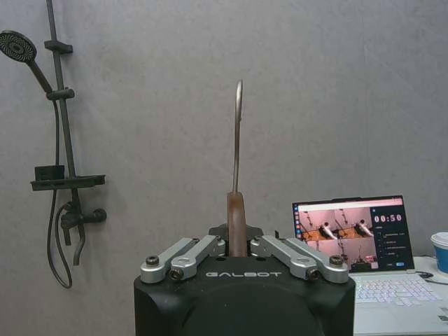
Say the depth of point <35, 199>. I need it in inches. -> Roughly 50.2 inches.
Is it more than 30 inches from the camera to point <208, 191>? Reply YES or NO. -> YES.
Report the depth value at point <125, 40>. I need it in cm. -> Roughly 112.2 centimetres.
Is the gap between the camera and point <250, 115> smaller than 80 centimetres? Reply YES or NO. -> NO.
